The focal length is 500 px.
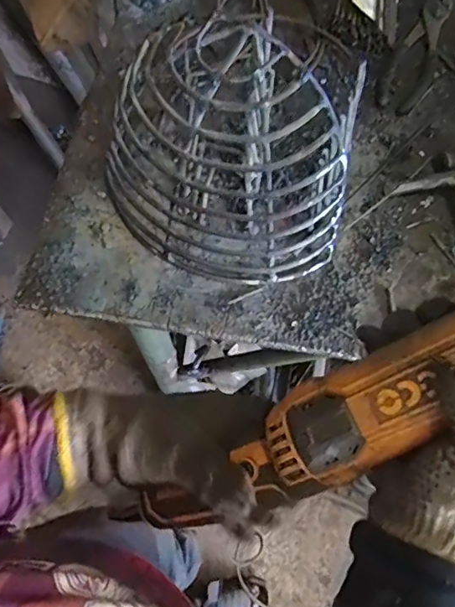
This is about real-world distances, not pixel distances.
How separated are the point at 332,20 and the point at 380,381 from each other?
0.473 meters

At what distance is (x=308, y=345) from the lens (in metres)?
0.438

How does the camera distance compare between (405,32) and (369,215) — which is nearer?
(369,215)

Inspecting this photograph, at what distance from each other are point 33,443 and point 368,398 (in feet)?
0.694

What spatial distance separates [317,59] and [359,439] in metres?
0.457

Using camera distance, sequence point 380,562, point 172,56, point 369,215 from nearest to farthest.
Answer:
point 380,562 → point 172,56 → point 369,215

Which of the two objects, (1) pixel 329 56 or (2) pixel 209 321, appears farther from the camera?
(1) pixel 329 56

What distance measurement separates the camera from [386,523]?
0.949 ft

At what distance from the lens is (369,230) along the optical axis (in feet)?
1.612

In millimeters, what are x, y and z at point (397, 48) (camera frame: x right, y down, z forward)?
(198, -296, 572)

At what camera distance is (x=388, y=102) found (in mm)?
549

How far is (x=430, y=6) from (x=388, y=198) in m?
0.273

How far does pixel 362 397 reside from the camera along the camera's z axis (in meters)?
0.288

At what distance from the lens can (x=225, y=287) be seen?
0.463 meters

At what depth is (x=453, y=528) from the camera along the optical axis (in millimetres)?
265

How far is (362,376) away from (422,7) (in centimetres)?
52.1

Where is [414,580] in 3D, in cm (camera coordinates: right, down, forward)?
(10.2, 15.1, 27.1)

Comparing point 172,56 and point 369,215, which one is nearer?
point 172,56

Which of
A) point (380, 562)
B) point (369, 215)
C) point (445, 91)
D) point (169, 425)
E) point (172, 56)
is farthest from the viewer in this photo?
point (445, 91)

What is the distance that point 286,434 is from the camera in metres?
0.310

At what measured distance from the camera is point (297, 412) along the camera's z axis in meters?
0.312

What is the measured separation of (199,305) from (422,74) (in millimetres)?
378

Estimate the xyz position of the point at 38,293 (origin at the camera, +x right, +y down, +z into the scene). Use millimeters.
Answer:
(-172, -10, 453)
